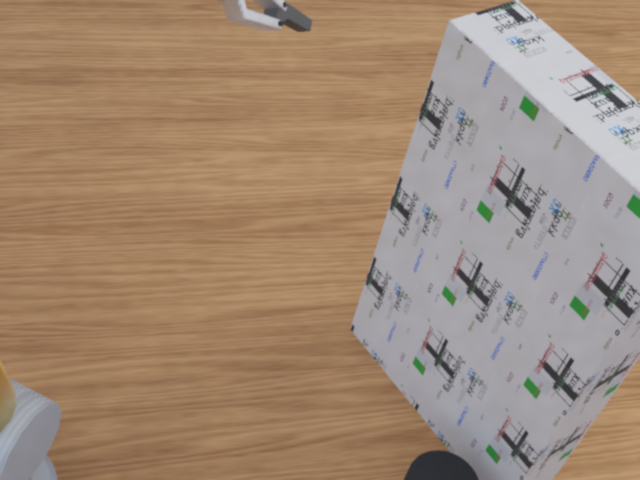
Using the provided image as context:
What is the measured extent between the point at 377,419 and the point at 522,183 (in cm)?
25.0

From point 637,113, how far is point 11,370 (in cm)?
46.2

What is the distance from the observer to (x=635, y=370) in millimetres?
811

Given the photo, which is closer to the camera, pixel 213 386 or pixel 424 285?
pixel 424 285

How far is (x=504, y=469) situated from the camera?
0.68 meters

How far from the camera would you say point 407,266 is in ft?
2.27

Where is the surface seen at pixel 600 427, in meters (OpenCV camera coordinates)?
(0.218, 0.146, 0.767)

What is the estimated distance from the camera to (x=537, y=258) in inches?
22.68

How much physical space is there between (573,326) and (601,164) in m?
0.11

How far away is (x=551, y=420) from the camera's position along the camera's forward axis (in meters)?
0.62

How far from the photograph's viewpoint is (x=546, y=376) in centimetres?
60.6

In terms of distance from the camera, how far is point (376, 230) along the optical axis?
86.6 centimetres

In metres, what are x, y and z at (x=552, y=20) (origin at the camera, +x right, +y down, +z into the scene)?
(0.267, -0.252, 1.136)

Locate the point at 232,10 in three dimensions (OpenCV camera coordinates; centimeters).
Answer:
(-6.3, -16.5, 71.2)

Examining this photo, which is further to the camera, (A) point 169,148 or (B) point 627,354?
(A) point 169,148

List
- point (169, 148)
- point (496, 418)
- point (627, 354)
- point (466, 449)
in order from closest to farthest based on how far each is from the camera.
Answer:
point (627, 354)
point (496, 418)
point (466, 449)
point (169, 148)

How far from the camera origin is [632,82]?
108.1 centimetres

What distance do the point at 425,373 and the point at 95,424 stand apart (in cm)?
23.8

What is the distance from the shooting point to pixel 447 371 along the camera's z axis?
694 millimetres

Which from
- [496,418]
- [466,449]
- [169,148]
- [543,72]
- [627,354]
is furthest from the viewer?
[169,148]

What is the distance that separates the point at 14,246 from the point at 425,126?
36.0 centimetres

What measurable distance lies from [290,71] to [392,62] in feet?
0.37
